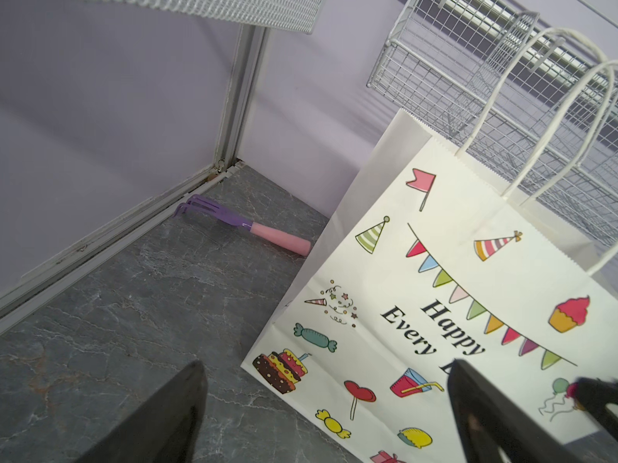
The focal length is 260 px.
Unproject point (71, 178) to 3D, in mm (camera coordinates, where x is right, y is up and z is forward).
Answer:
(-248, 52, 284)

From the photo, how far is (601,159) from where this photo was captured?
361mm

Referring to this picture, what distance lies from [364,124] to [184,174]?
1.074 feet

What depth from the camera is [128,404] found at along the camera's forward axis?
24.2 cm

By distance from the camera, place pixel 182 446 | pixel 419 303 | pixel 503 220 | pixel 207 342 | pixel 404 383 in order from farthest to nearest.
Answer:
pixel 207 342
pixel 404 383
pixel 419 303
pixel 503 220
pixel 182 446

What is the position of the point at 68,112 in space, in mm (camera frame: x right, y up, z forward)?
(-225, 105, 255)

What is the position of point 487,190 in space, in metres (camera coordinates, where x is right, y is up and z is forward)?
(0.103, 0.022, 0.144)

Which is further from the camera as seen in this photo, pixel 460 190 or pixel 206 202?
pixel 206 202

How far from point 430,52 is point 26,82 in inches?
17.85

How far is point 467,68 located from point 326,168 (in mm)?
273

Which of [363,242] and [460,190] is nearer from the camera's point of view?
[460,190]

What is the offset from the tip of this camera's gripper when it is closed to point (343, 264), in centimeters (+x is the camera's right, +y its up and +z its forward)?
(2.1, 2.6, 9.7)

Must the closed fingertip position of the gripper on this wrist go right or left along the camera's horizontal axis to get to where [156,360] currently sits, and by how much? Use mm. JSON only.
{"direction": "left", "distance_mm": 157}

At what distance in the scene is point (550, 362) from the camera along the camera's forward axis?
16.4 centimetres

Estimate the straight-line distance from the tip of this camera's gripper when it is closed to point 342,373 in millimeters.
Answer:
161

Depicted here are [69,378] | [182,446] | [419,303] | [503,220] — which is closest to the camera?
[182,446]

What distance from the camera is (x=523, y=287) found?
154mm

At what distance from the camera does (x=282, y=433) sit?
0.890 ft

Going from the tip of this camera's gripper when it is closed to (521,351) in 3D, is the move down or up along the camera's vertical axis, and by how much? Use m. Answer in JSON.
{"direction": "down", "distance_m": 0.026}

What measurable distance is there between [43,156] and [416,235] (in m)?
0.332

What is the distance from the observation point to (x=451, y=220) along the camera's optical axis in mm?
156

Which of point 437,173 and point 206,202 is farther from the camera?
point 206,202

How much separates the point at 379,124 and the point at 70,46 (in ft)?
1.299

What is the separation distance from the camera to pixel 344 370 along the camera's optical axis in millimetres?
235

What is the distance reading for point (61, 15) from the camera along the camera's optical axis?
0.216 metres

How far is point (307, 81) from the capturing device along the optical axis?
457mm

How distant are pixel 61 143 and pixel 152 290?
16.2cm
